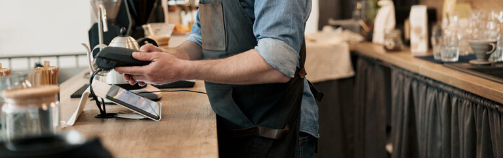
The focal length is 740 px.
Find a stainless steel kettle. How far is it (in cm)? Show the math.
Pixel: (119, 43)
Opposite edges: (103, 81), (132, 37)
Size in the image = sqrt((132 - 103)^2 + (81 - 37)^2) = 53 px
True size: about 18.3 cm
Depth = focal length * true size / size in the image = 740 * 18.3 / 53 = 255.5 cm
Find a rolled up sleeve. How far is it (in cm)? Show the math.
Pixel: (279, 55)
Opposite edges: (258, 40), (295, 68)
Size in the image = sqrt((295 - 258)^2 + (68 - 40)^2) = 46 px
True size: about 13.1 cm
Depth = focal length * true size / size in the image = 740 * 13.1 / 46 = 210.7 cm
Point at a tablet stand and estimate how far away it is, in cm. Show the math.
Pixel: (83, 105)
Opposite edges: (73, 112), (117, 113)
Size in the image = sqrt((117 - 73)^2 + (113 - 112)^2) = 44 px
True size: about 13.5 cm
Depth = focal length * true size / size in the image = 740 * 13.5 / 44 = 227.0 cm
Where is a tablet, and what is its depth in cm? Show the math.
Pixel: (128, 100)
Opposite edges: (92, 84), (160, 114)
Size in the image = sqrt((160 - 92)^2 + (114 - 84)^2) = 74 px
True size: about 22.8 cm
Depth = focal length * true size / size in the image = 740 * 22.8 / 74 = 228.0 cm
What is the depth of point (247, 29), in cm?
223.3
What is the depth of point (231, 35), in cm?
226.0
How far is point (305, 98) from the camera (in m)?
2.412
